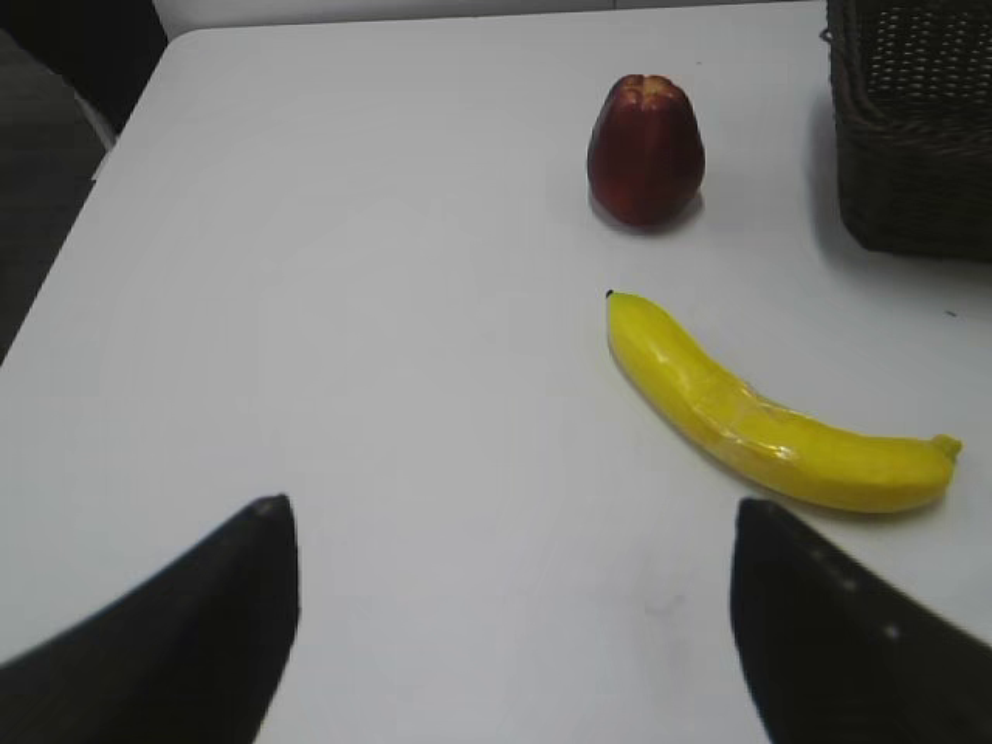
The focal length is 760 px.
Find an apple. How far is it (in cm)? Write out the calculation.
Position in the image: (644, 149)
Opposite edges: (645, 75), (645, 230)
Span in the image = 230 − 75 = 155 px
Actual span ≈ 9.6 cm
Depth = focal length × actual span ÷ span in the image = 760 × 9.6 ÷ 155 = 47.1 cm
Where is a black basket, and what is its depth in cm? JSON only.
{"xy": [915, 134], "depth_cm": 39.5}
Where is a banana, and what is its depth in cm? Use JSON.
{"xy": [766, 427], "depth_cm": 36.5}
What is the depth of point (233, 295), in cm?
48.1
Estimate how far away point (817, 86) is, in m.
0.599
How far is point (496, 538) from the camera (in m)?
0.370
